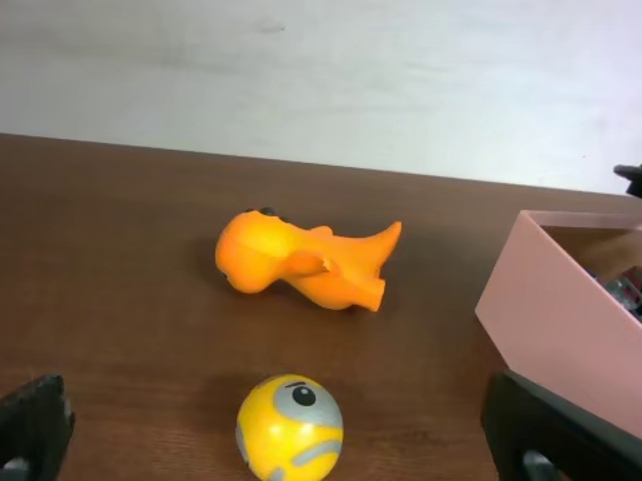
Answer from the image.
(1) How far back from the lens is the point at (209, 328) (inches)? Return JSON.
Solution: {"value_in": 12.9}
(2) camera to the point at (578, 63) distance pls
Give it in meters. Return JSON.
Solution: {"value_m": 0.568}
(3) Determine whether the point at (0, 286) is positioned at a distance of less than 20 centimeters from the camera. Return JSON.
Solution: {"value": false}
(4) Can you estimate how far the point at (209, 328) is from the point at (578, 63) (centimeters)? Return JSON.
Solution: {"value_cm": 55.1}
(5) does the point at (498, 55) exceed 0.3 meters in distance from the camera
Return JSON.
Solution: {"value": true}
